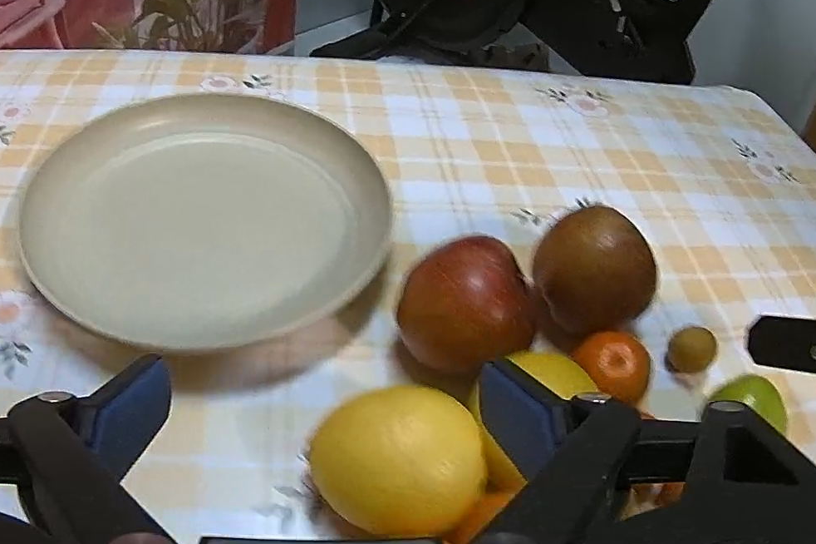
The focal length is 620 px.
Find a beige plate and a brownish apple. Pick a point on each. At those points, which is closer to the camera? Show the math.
Beige plate: pixel (204, 222), depth ≈ 33.3 cm
Brownish apple: pixel (594, 268), depth ≈ 26.8 cm
Compare the depths: 26.8 < 33.3
Closer to the camera: brownish apple
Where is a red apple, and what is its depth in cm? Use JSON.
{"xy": [465, 305], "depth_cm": 24.3}
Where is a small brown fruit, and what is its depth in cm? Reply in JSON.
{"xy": [691, 348], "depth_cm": 26.9}
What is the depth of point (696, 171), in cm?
42.2
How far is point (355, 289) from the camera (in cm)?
27.7
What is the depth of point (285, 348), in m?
0.28
